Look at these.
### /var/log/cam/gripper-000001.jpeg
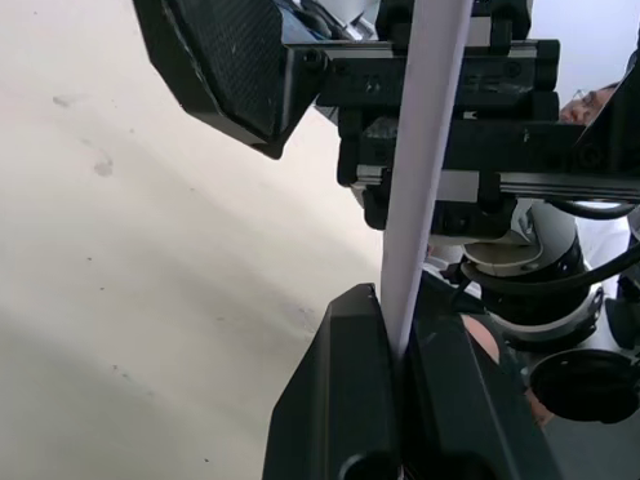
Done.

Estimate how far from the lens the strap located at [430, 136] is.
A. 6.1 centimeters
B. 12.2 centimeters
A
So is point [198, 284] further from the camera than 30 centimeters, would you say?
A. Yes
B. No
B
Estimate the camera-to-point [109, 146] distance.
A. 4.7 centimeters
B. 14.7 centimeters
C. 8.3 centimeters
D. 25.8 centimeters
D
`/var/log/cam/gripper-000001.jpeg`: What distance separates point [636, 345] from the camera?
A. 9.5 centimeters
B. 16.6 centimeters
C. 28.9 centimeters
C
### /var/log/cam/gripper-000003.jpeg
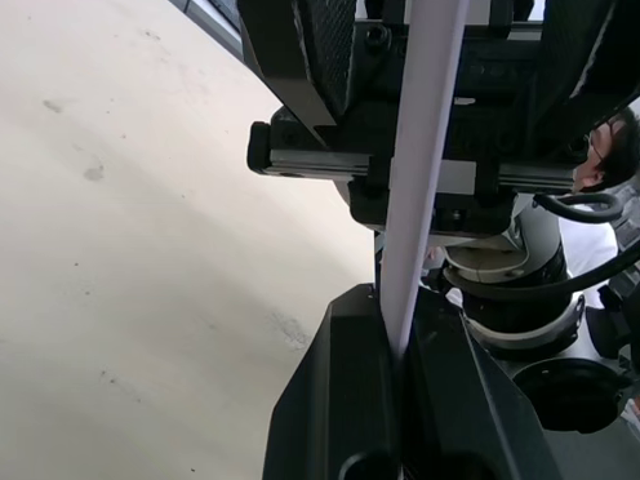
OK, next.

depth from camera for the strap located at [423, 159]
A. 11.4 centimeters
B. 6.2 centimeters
B
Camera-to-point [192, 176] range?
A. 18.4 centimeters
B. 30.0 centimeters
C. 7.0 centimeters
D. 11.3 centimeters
B
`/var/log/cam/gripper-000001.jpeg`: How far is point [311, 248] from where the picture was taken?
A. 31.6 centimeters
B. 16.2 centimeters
A
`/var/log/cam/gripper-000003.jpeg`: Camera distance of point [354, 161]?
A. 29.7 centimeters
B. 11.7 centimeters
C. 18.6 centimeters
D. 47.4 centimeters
B
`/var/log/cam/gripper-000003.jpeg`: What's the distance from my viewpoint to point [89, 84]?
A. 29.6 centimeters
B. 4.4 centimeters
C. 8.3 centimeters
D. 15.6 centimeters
A
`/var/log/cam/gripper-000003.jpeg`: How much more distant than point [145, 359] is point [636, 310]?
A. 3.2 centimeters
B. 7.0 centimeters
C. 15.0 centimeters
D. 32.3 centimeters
B
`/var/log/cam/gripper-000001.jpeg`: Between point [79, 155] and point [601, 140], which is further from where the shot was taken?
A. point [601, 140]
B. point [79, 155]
B
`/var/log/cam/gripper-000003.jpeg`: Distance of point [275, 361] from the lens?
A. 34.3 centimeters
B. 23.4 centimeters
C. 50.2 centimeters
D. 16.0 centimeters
B
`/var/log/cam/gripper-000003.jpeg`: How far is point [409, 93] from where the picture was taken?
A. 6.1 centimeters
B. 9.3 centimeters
A
